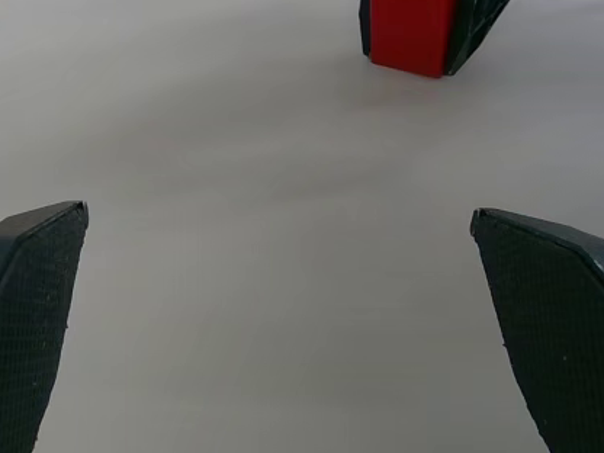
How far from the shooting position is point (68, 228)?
91mm

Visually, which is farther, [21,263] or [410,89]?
[410,89]

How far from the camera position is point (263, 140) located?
0.724 feet

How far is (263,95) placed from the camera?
0.796 ft

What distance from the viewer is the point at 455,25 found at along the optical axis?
225 mm

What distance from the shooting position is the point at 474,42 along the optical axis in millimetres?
228

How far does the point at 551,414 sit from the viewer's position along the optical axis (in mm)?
83

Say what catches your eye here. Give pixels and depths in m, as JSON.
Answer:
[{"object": "red cube", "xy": [417, 9], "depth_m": 0.224}]

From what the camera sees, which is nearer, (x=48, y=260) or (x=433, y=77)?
(x=48, y=260)

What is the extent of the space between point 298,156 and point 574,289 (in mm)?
143

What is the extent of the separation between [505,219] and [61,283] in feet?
0.24

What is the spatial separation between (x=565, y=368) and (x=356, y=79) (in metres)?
0.18

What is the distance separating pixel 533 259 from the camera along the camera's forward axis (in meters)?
0.09

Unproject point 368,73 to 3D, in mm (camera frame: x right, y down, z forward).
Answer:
(28, -66, 246)

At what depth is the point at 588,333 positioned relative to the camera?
76 mm

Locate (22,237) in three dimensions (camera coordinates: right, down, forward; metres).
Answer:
(-0.037, 0.002, 0.074)
